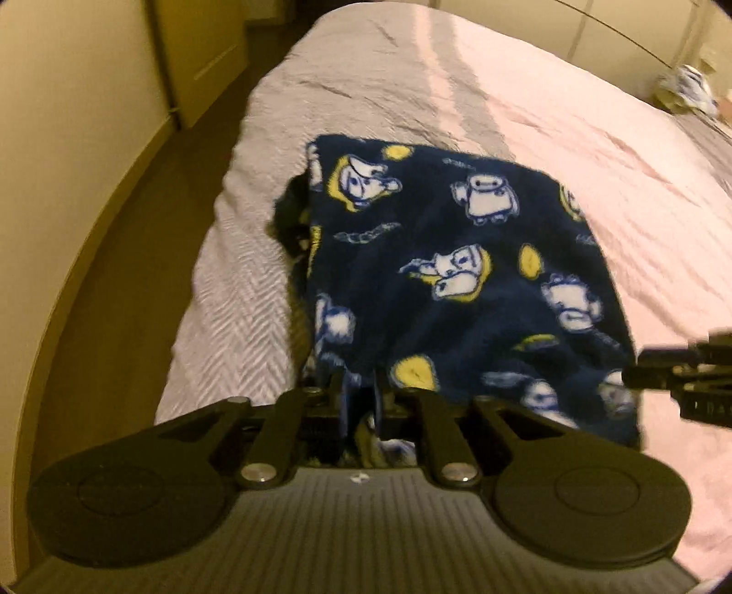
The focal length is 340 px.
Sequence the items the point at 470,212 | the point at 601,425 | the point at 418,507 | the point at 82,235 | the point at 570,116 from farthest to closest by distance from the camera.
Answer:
the point at 82,235 > the point at 570,116 > the point at 470,212 > the point at 601,425 > the point at 418,507

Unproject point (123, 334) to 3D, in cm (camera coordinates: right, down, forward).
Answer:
(-71.3, 10.6, 82.9)

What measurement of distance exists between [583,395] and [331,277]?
175mm

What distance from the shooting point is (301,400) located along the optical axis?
3.83 inches

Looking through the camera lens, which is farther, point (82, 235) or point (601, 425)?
point (82, 235)

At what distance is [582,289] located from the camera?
0.230 meters

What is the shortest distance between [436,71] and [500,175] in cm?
34.8

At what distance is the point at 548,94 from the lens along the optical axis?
20.76 inches

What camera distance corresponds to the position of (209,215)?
1.044 m

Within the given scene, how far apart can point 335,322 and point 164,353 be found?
2.780 ft

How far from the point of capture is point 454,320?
0.641 ft

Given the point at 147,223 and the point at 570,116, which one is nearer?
the point at 570,116

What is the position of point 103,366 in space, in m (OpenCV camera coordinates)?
(-0.768, 0.199, 0.775)

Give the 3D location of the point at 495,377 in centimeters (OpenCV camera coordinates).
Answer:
(7.0, 4.2, 17.0)

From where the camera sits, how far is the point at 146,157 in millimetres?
1106

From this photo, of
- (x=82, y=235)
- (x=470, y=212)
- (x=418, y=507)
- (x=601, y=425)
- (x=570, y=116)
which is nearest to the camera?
(x=418, y=507)

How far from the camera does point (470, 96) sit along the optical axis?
45.0 centimetres

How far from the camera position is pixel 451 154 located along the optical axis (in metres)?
0.270

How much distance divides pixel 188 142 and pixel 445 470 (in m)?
1.565

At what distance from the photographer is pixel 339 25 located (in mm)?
556

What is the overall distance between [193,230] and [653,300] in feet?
3.882

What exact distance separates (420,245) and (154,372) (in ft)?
2.853

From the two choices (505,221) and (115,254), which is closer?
(505,221)
